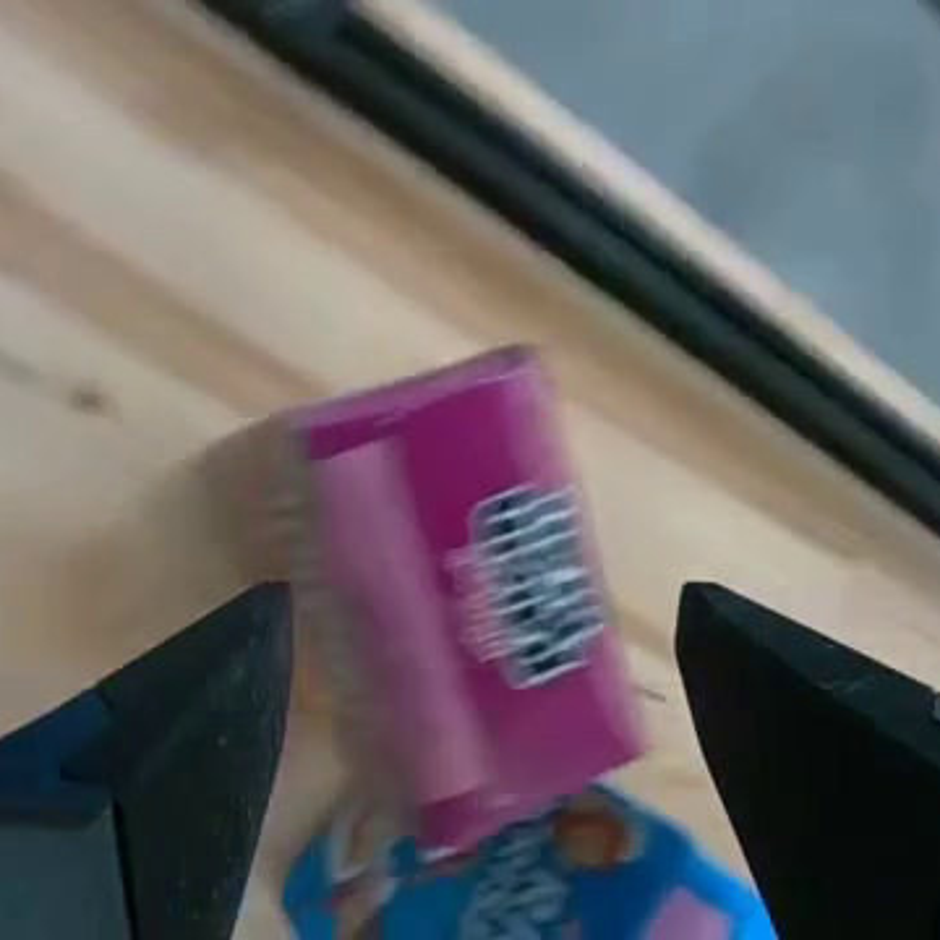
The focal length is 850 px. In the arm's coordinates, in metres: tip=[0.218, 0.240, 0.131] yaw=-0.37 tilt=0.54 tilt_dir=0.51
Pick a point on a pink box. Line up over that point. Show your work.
Pink box: at (447, 557)
Going straight down, the gripper lands at: (433, 609)
Gap right in the picture ≈ 0.002 m
Gap up in the picture ≈ 0.007 m
Picture right, in the arm's axes = (cos(yaw), sin(yaw)) = (cos(-0.37), sin(-0.37)) = (0.932, -0.362)
Picture up, in the arm's axes = (-sin(yaw), cos(yaw)) = (0.362, 0.932)
Move = gap right × picture right + gap up × picture up = 0.002 × (0.932, -0.362) + 0.007 × (0.362, 0.932) = (0.004, 0.006) m
New position = tip + move = (0.218, 0.240) + (0.004, 0.006) = (0.222, 0.246) m
Length of the move = √(0.004² + 0.006²) = 0.007 m
Lined up already (within 0.02 m)? 0.007 < 0.02, so yes
